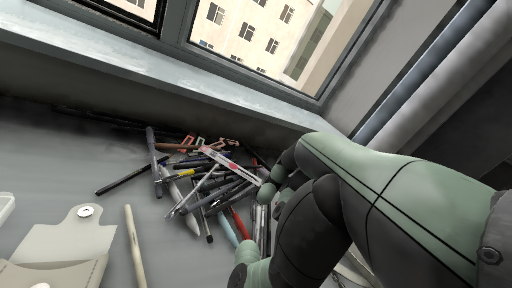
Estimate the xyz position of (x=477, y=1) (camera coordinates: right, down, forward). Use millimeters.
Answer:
(493, -317, 402)

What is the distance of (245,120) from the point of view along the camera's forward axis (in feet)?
1.52

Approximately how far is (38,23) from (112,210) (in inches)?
12.81

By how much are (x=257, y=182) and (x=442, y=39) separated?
0.56 metres

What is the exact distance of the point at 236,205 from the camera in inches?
12.30

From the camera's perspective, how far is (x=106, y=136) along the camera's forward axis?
0.31 metres

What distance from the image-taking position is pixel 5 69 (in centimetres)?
27.0

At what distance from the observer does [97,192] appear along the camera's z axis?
8.73 inches

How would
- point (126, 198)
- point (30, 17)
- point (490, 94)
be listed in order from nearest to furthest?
1. point (126, 198)
2. point (30, 17)
3. point (490, 94)

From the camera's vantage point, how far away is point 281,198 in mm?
179

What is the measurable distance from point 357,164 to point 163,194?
10.60 inches

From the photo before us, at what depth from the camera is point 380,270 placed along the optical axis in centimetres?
6.1

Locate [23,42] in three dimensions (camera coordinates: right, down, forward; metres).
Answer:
(-0.308, -0.134, 0.239)

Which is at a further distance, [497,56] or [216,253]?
[497,56]

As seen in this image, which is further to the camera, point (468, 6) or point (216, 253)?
point (468, 6)

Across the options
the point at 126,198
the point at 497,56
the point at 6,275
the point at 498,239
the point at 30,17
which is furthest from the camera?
the point at 497,56

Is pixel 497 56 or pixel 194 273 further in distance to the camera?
pixel 497 56

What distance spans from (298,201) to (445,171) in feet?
0.18

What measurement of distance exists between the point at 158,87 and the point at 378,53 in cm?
68.3

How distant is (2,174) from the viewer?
20.0 centimetres

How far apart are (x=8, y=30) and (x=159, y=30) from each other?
0.898 feet

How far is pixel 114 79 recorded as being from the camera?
1.055 feet

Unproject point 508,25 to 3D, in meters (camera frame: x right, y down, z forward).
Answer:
(0.524, -0.246, 0.375)
